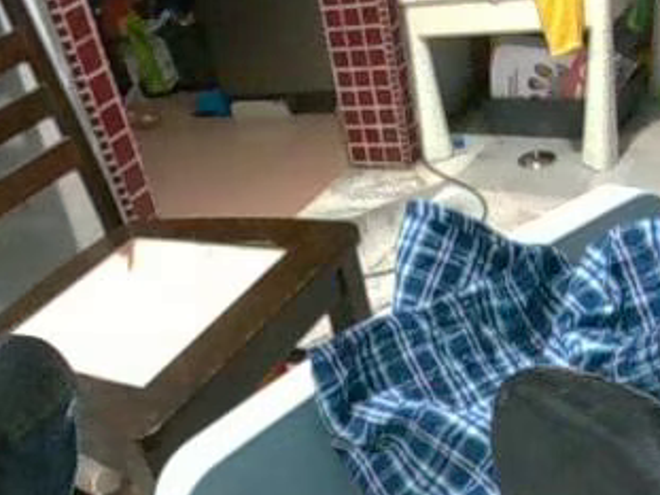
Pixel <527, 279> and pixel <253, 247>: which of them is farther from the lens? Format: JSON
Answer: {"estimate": "pixel <253, 247>"}
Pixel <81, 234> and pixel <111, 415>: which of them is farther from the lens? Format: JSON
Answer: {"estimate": "pixel <81, 234>"}
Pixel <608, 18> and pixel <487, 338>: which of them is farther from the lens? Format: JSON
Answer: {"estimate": "pixel <608, 18>"}
